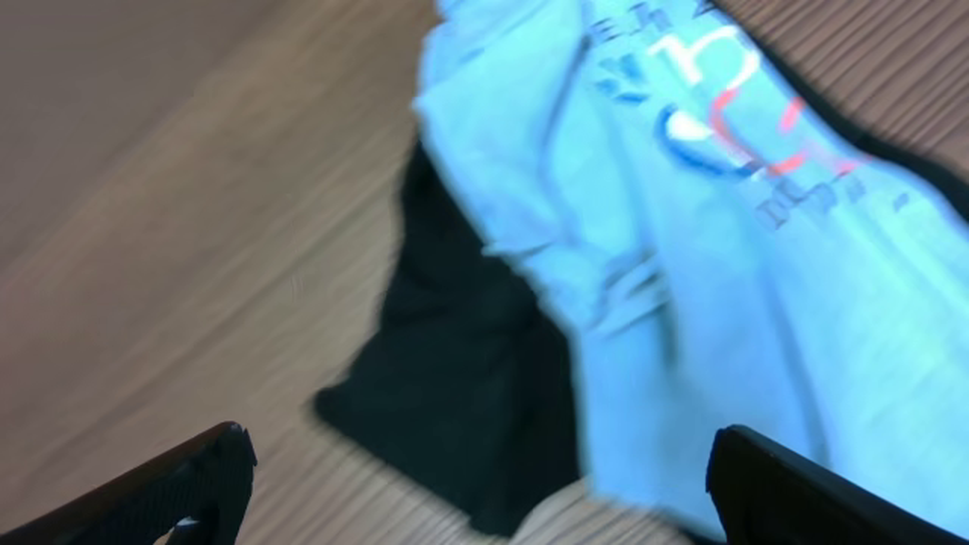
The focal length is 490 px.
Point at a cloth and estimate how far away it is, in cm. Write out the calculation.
Pixel: (451, 398)
Edges: (344, 434), (529, 290)
Size in pixels = √((529 - 344)² + (434 - 290)²) = 234 px
Physical size ≈ 14.5 cm
Distance from the camera = focal length · physical size / size in pixels = 490 · 14.5 / 234 = 30.4 cm
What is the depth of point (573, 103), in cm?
27.1
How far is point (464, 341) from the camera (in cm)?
28.8
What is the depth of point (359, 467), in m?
0.298
